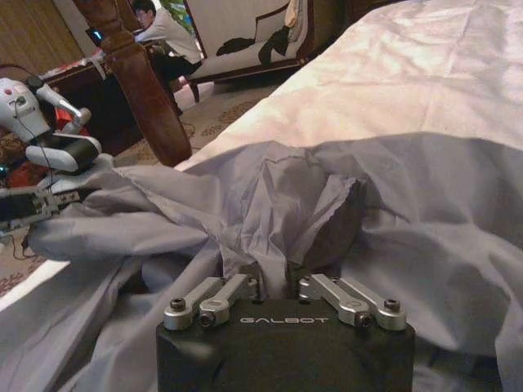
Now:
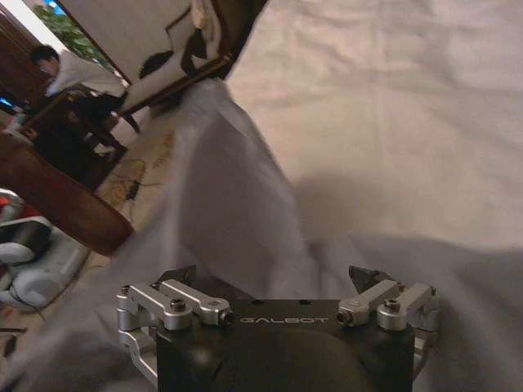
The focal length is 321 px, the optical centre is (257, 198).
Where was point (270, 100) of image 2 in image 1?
[343, 81]
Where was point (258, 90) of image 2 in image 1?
[335, 74]
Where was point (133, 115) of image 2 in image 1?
[198, 85]
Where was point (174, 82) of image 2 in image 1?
[247, 67]
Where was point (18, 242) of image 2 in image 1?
[69, 152]
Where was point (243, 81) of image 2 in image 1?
[323, 66]
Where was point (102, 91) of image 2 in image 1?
[181, 53]
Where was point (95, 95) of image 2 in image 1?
[173, 55]
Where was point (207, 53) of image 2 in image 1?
[286, 51]
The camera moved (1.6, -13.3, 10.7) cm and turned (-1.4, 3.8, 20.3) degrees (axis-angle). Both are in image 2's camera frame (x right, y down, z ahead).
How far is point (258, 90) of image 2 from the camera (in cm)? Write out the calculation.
In image 1: (335, 74)
Lens distortion: small
Without the rotation = (335, 74) rotated by (1.4, -3.8, -20.3) degrees = (265, 50)
Disparity in y = 50 - 90 = -40 px
Pixels from centre = 50 - 198 = -148 px
Depth = (focal length · move down - pixels from centre · move ahead) / disparity = (321 · (-13.3) - (-148) · 10.7) / (-40) = (-4269.3 - (-1583.6)) / (-40) = -2685.7 / (-40) = 67.1 cm
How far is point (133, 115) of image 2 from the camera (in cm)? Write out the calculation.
In image 1: (198, 85)
Lens distortion: small
Without the rotation = (198, 85) rotated by (1.4, -3.8, -20.3) degrees = (137, 106)
Disparity in y = 106 - 115 = -9 px, too small to triangulate
Estimated depth ≈ 414.8 cm
